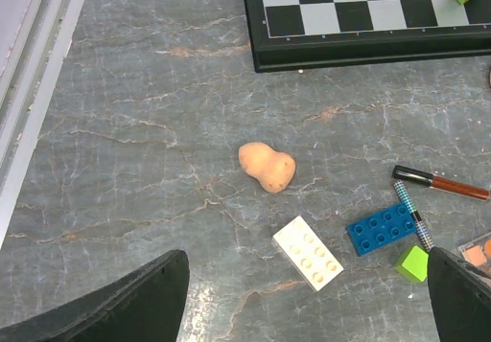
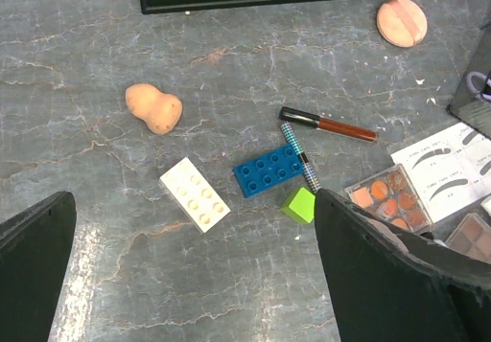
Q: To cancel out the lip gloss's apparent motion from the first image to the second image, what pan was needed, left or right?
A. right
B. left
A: B
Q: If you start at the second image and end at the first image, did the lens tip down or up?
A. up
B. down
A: A
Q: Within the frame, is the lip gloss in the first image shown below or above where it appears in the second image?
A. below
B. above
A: A
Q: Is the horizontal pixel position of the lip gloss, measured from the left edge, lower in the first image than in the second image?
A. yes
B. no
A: B
